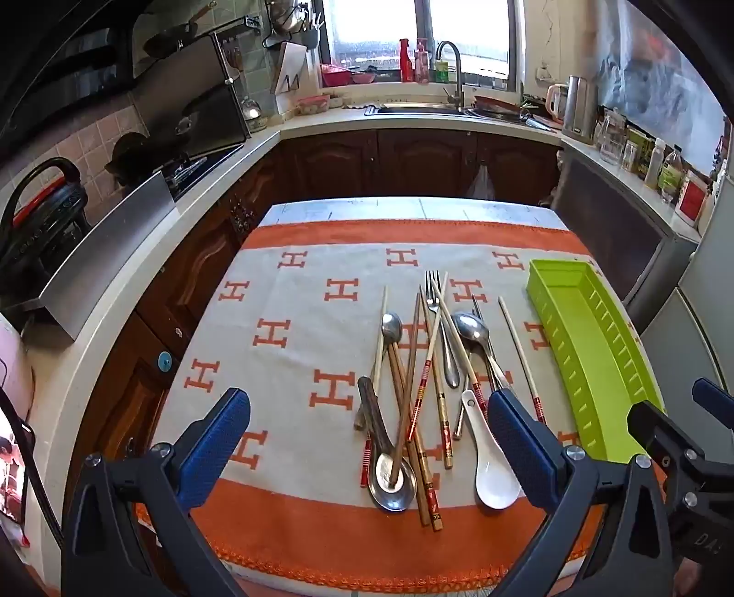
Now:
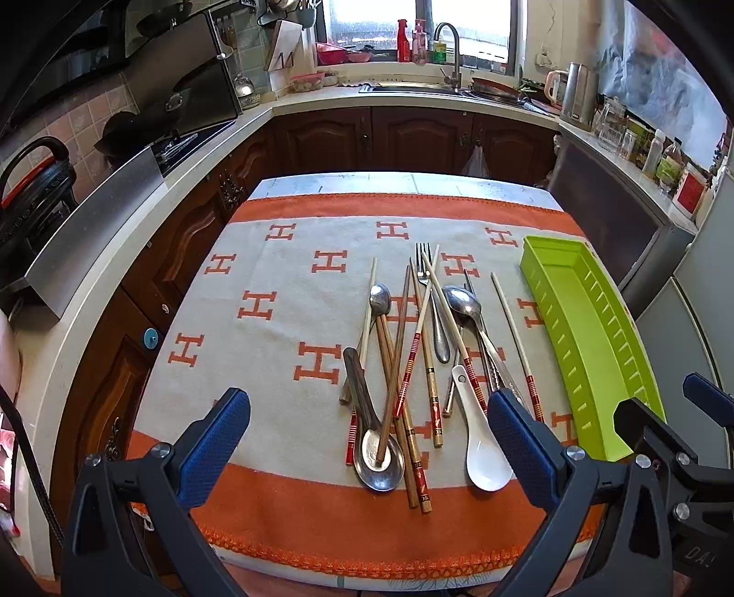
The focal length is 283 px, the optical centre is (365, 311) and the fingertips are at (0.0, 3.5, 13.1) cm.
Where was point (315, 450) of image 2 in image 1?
[331, 473]
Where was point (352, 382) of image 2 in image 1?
[366, 408]
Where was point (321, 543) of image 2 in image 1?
[336, 560]
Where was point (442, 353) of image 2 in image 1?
[452, 378]
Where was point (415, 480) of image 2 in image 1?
[427, 500]
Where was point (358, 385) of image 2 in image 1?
[371, 410]
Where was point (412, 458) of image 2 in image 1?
[423, 479]
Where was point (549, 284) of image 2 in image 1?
[555, 306]
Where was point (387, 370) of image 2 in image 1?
[399, 396]
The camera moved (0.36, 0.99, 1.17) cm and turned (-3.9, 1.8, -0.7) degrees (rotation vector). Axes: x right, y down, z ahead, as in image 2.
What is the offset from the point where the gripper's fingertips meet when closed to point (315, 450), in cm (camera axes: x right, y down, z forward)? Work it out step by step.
In image 1: (331, 473)
Lens distortion: too large to triangulate
Depth ~ 22.8 cm
Right of the camera ~ -4.4 cm
Down from the camera ~ 12.4 cm
Offset = (right, down, depth) - fingertips = (-4.4, 12.4, 22.8) - (0.0, 3.5, 13.1) = (-4.4, 8.9, 9.7) cm
Between the fingers? no
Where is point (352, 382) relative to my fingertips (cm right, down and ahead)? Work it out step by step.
In image 1: (366, 408)
Lens distortion: small
With the camera's turn undone = (366, 408) rotated by (3.9, -1.8, 0.7) degrees = (356, 387)
Disparity in y = 387 - 382 = 5 px, too small to triangulate
Depth ~ 23.8 cm
Right of the camera = (x - centre x) * depth / focal length = (352 - 365) * 23.8 / 283 = -1.1 cm
Down from the camera = (y - centre y) * depth / focal length = (382 - 311) * 23.8 / 283 = 6.0 cm
Offset = (right, down, depth) - fingertips = (-1.1, 6.0, 23.8) - (0.0, 3.5, 13.1) = (-1.1, 2.5, 10.7) cm
Between the fingers? no
